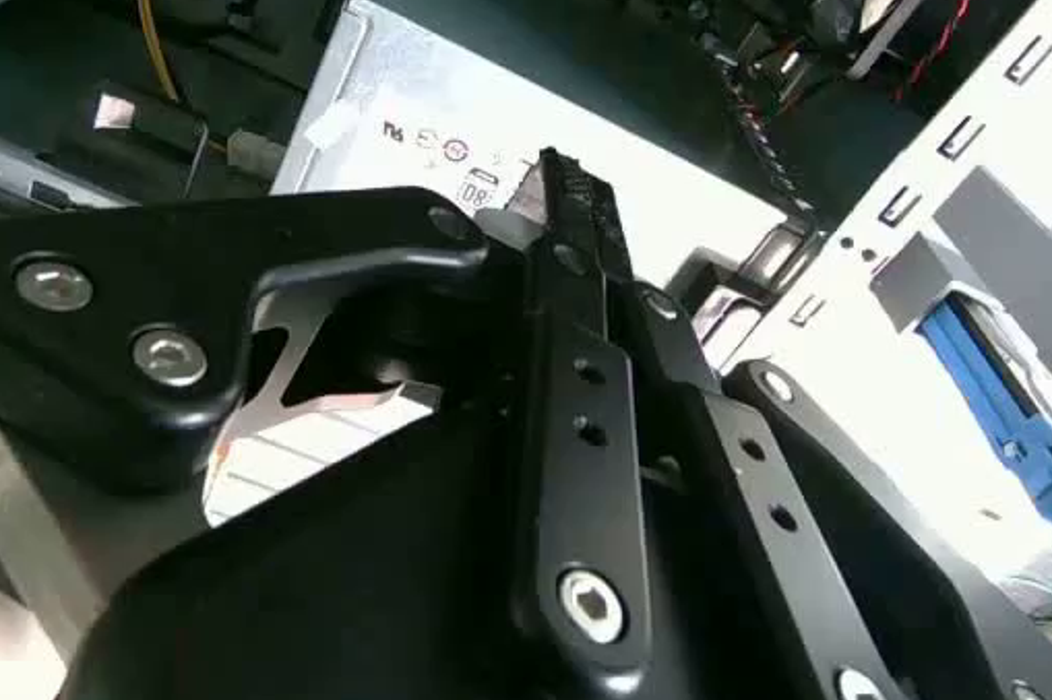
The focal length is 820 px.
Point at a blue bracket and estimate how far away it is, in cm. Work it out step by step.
Pixel: (1024, 438)
Opposite edges: (983, 434), (1028, 400)
Size in pixels = sqrt((1028 - 983)**2 + (434 - 400)**2) = 56 px
Actual size ~ 2.1 cm
Distance = focal length * actual size / size in pixels = 820 * 2.1 / 56 = 30.8 cm
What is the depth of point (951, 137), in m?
0.196
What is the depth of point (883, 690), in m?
0.064
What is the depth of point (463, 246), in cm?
11.0
